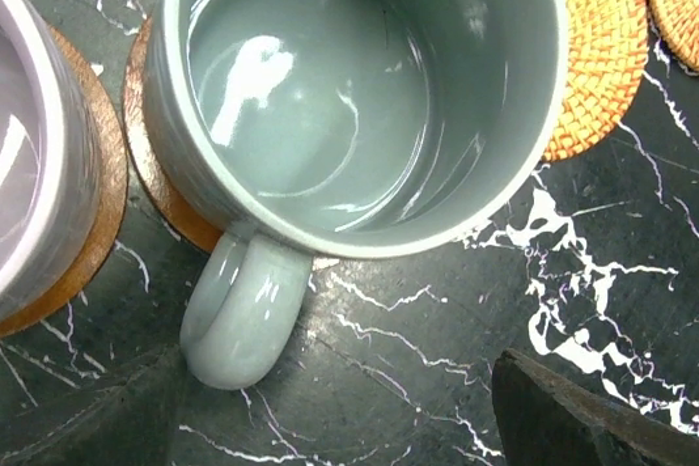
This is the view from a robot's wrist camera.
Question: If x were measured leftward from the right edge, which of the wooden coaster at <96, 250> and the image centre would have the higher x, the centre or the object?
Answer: the object

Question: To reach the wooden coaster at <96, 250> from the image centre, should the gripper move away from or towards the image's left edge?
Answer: towards

